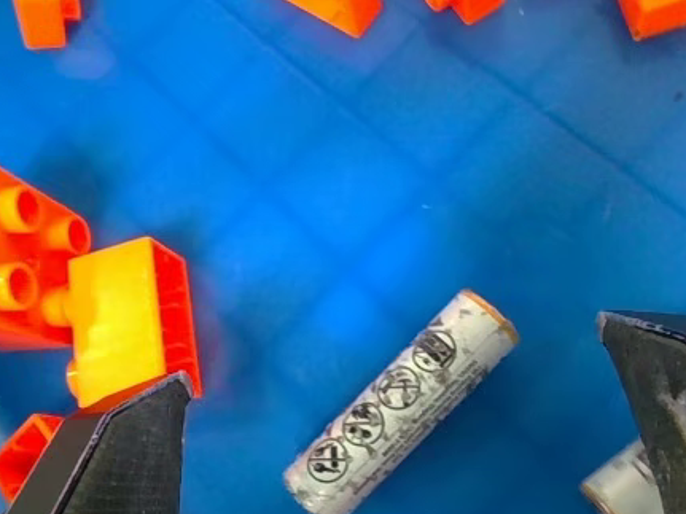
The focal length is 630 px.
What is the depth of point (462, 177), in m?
0.134
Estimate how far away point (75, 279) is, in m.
0.127
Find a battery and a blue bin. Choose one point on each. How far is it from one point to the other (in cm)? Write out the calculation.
Battery: pixel (467, 339), depth ≈ 11.9 cm
Blue bin: pixel (538, 159), depth ≈ 13.2 cm
Gap in the image plane ≈ 4.2 cm
Depth gap = 13.2 − 11.9 = 1.3 cm
Total distance = √(gap in the image plane² + depth gap²) = √(4.2² + 1.3²) = 4.4 cm
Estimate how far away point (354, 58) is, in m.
0.146
